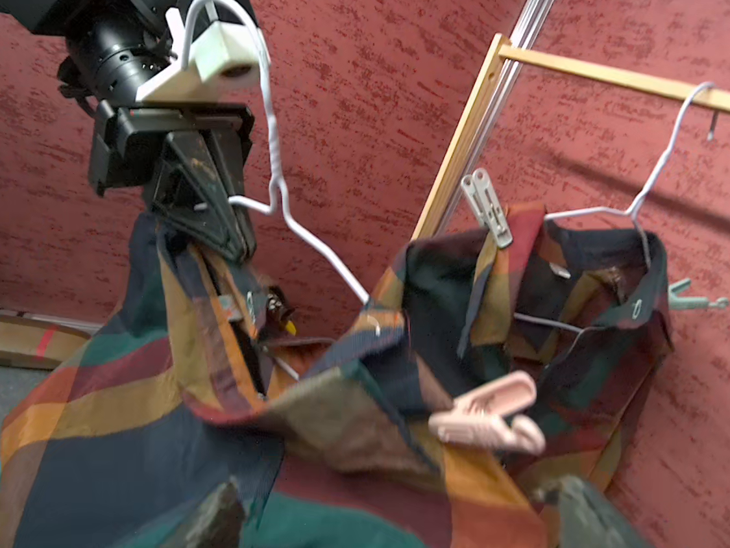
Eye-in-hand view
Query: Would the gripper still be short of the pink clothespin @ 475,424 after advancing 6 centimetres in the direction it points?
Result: yep
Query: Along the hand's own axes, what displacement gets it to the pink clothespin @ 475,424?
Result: 3.6 centimetres right; 6.7 centimetres down; 8.9 centimetres forward
